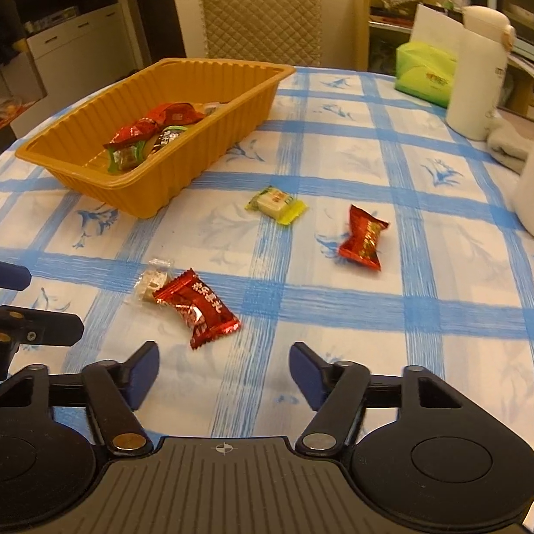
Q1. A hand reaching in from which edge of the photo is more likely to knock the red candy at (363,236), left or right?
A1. right

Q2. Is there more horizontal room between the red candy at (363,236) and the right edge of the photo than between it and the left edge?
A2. no

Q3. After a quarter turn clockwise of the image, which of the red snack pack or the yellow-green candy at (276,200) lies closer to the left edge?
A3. the red snack pack

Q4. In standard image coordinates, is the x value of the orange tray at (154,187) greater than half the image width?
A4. no

